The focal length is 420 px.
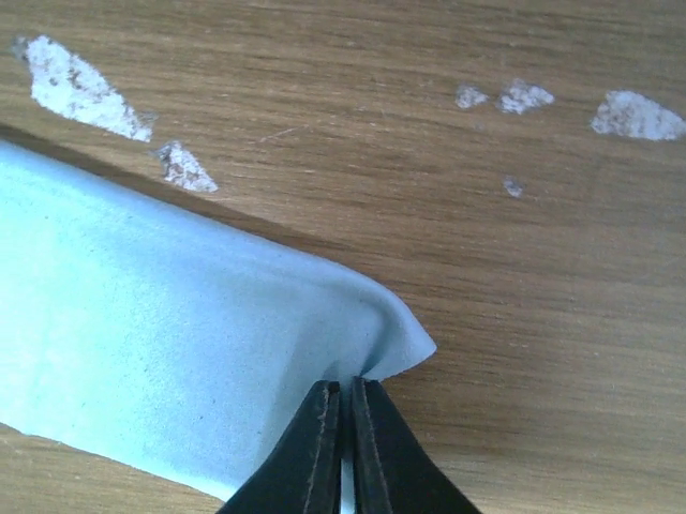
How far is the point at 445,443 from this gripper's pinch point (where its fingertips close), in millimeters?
26

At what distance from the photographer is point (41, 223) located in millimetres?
88

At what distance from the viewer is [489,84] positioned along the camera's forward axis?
0.080 metres

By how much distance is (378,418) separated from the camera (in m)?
0.072

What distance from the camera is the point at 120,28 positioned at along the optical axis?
0.081 meters

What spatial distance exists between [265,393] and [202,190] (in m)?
0.047

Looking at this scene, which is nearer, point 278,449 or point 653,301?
point 278,449

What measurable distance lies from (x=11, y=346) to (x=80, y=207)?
39mm

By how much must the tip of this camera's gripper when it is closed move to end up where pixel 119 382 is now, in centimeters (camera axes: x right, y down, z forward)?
(-5.3, -0.4, 0.1)

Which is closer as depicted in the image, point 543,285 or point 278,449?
point 278,449

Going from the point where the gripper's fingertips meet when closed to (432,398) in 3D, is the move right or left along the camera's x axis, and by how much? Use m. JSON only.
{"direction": "right", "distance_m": 0.020}

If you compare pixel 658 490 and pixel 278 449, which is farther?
pixel 658 490

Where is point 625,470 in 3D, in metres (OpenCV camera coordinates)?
(0.066, 0.050, 0.097)

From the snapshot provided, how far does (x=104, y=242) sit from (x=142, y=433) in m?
0.047

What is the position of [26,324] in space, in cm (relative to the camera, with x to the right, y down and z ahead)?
(-7.2, 1.5, 9.4)

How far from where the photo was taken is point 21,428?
3.98 inches

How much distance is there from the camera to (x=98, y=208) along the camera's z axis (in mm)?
87

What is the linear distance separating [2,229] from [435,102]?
9.5 cm

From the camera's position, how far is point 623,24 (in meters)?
0.077

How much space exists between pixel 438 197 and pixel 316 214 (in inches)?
0.99

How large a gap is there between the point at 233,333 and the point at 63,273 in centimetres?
3.9

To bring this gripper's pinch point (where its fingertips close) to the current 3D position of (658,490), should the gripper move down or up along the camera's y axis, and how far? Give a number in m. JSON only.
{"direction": "down", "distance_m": 0.022}

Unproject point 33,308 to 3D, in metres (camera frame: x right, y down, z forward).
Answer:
(-0.070, 0.011, 0.093)

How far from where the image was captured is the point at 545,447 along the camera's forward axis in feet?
0.318

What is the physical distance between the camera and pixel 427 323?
91 mm
